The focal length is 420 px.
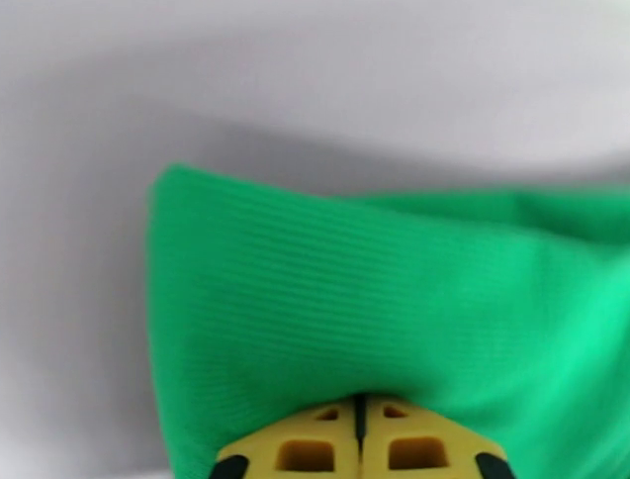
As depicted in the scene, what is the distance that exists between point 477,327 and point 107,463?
9.7 centimetres

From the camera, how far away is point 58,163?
2.77 inches

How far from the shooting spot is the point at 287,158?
8.4 cm

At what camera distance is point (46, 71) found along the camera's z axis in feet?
0.217

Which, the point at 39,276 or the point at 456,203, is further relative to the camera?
the point at 456,203

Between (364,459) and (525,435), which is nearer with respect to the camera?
(364,459)

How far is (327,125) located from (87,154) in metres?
0.051

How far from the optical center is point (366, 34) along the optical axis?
0.084 metres

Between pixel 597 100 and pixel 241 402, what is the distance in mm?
140

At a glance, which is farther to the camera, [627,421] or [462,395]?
[627,421]

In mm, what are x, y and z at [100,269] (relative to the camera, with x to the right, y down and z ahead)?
(-44, 7, 76)

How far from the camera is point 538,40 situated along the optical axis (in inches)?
3.89

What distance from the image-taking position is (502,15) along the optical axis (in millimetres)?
94

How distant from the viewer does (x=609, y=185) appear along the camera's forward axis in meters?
0.117

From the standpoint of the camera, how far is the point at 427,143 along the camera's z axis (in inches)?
3.66

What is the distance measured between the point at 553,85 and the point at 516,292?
0.211ft

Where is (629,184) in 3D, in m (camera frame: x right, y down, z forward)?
(0.118, -0.019, 0.121)

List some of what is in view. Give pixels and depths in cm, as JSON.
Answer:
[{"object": "green garment", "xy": [452, 315], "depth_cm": 8.4}]
